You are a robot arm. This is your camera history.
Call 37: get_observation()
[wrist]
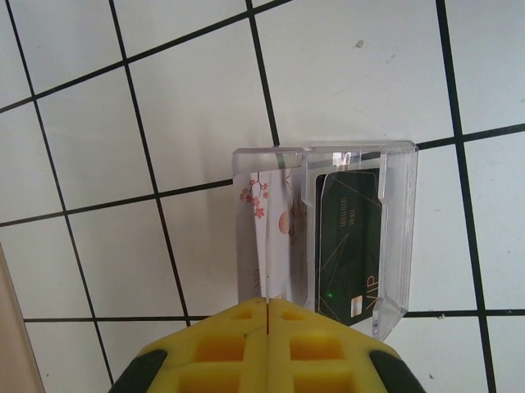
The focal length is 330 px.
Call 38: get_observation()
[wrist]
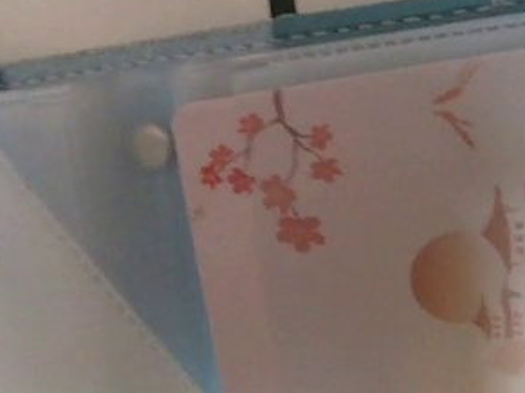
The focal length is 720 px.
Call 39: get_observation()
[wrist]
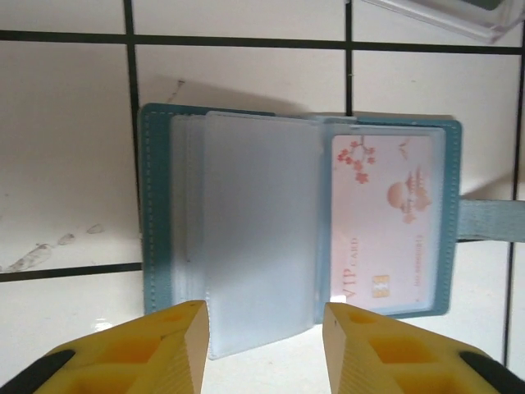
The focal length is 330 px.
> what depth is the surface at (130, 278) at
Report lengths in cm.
14.9
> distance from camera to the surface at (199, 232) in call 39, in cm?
13.4
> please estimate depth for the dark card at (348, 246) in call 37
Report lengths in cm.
16.5
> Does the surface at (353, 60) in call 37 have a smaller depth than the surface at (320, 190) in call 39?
No.
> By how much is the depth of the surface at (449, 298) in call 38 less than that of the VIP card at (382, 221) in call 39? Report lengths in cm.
6.2
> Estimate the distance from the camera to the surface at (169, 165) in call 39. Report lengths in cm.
14.0
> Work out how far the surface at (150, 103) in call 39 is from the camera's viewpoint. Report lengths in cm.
14.1
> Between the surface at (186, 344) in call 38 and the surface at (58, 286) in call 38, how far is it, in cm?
2.2
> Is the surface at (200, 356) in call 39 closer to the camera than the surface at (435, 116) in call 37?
Yes.
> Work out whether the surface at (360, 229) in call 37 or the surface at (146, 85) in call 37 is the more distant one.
surface at (146, 85) in call 37
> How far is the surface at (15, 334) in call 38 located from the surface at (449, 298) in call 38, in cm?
6.4
